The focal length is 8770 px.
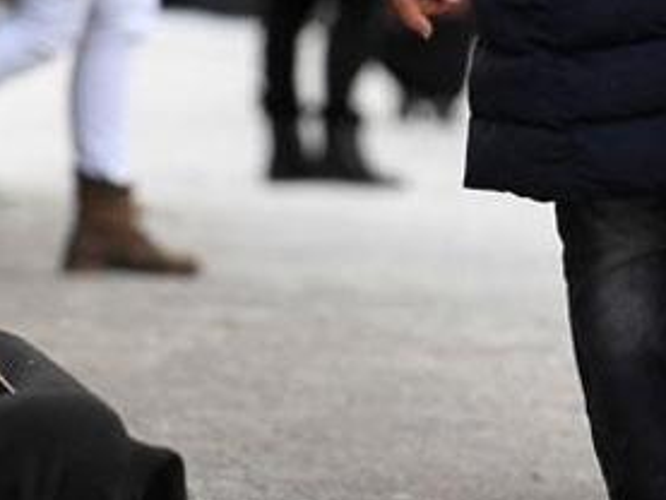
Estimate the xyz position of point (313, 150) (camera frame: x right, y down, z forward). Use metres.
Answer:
(-0.07, -0.34, 29.77)

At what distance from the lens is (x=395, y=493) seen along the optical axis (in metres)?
14.6

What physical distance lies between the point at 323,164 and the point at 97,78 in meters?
7.23

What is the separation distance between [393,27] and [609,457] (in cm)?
2050

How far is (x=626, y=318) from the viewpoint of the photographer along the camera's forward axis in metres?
11.4

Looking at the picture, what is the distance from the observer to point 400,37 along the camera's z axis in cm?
3185

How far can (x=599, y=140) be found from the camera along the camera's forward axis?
11190 mm

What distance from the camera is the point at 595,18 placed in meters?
11.2

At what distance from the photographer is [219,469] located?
49.1ft

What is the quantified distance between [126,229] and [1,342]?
10.4 metres

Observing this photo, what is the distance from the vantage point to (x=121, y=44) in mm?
21511

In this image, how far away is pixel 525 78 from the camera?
37.1ft

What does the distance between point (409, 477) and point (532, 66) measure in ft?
12.3

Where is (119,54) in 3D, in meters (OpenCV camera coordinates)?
(-0.53, -0.48, 21.53)

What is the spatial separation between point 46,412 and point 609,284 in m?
1.48

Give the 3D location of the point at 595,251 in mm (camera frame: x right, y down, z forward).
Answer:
(343, 2, 11479)

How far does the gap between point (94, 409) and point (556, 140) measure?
49.3 inches

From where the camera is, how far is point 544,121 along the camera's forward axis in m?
11.3
